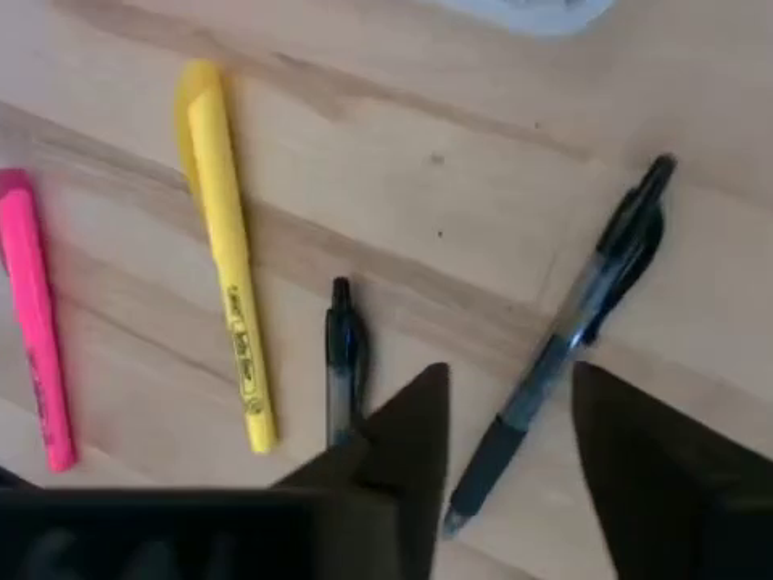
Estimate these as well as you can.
Q1. In a straight line, how far is the pink highlighter at 31,324 from the fingertips in millimetres? Tell me briefly.
A1. About 221mm.

Q2. Tell me the sideways distance I'd have to cover to line up with the yellow highlighter at 229,274. I need it in millimetres. Tell me briefly.
A2. I'd say 89mm left.

Q3. Guess how far the yellow highlighter at 229,274 is from the lens. I need it in millimetres. Tell me briefly.
A3. Somewhere near 177mm.

